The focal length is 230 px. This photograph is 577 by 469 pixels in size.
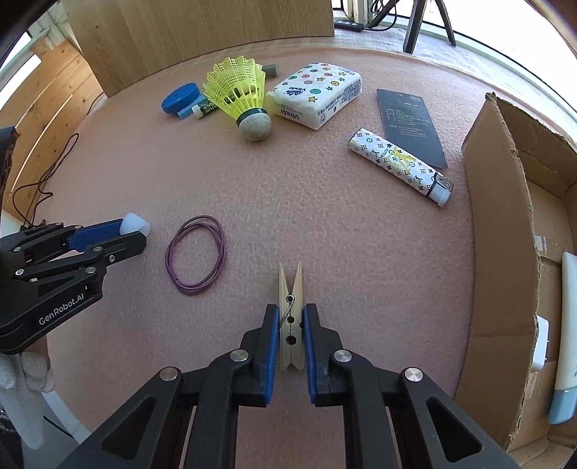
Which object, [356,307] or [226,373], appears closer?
[226,373]

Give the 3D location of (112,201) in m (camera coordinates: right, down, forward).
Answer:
(-0.191, -0.040, 0.197)

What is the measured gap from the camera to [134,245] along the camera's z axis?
148mm

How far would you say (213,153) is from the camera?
0.186 m

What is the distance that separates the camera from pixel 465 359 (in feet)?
0.309

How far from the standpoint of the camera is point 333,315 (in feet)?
0.401

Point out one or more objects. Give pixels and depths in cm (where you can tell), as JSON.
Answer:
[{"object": "purple rubber band", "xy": [196, 254]}, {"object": "open cardboard box", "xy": [495, 202]}, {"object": "sunscreen tube", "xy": [571, 329]}, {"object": "black card", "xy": [409, 124], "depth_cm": 16.4}, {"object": "patterned lighter", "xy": [400, 165], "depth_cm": 14.0}, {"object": "wooden clothespin", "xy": [290, 306], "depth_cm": 11.8}]

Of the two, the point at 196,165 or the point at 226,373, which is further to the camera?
the point at 196,165

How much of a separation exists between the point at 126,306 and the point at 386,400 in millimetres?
188

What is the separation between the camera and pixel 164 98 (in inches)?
10.36

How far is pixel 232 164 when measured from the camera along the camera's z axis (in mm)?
176

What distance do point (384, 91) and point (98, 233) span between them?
0.945ft

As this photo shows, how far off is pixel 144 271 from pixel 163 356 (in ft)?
0.223

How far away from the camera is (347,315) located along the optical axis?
12.1 cm

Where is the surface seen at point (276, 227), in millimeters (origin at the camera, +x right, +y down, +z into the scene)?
(-8, -5, 149)

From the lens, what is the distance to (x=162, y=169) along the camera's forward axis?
0.194 metres

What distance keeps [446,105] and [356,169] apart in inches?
5.91

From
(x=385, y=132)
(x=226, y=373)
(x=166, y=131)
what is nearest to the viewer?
(x=226, y=373)
